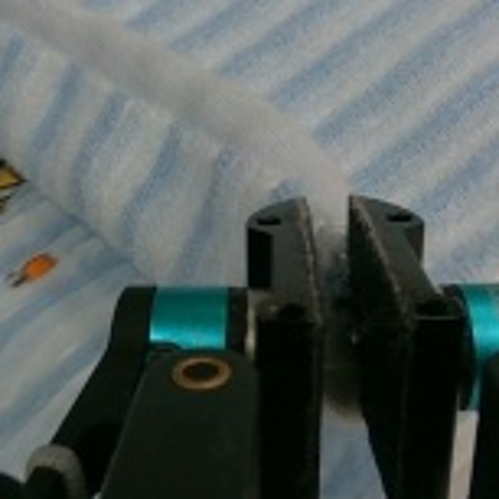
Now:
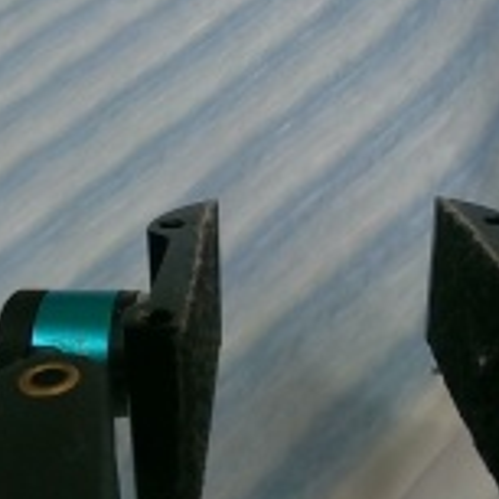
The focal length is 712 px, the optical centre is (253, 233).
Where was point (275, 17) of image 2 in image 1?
[361, 1]
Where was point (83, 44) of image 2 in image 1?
[183, 19]
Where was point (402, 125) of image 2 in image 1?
[488, 96]
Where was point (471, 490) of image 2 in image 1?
out of view
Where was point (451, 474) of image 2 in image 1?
out of view
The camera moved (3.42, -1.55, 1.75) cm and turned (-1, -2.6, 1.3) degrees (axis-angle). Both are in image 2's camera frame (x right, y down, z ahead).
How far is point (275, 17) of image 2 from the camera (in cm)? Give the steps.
Match in image 1: (361, 1)
Lens distortion: small
Without the rotation = (361, 1) rotated by (1, 2.6, -1.3) degrees = (390, -18)
Disparity in x = 390 - 275 = 115 px
Pixels from centre = 390 - 253 = 137 px
Depth = (focal length · move right - pixels from centre · move ahead) / disparity = (712 · 3.42 - 137 · 1.75) / 115 = (2435.04 - 239.75) / 115 = 2195.29 / 115 = 19.1 cm
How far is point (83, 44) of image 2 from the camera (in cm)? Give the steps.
Match in image 1: (183, 19)
Lens distortion: small
Without the rotation = (183, 19) rotated by (1, 2.6, -1.3) degrees = (210, 7)
Disparity in x = 210 - 83 = 127 px
Pixels from centre = 210 - 253 = -43 px
Depth = (focal length · move right - pixels from centre · move ahead) / disparity = (712 · 3.42 - (-43) · 1.75) / 127 = (2435.04 - (-75.25)) / 127 = 2510.29 / 127 = 19.8 cm
